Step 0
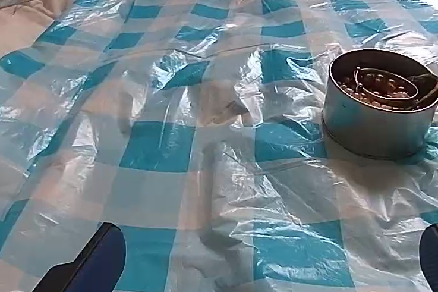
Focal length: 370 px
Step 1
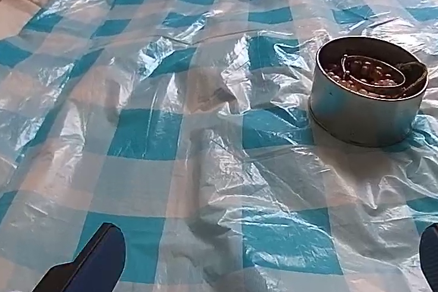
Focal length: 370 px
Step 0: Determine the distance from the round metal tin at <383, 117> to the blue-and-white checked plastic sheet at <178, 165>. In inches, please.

6.4in

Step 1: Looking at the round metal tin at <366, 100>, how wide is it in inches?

Looks like 3.5in.

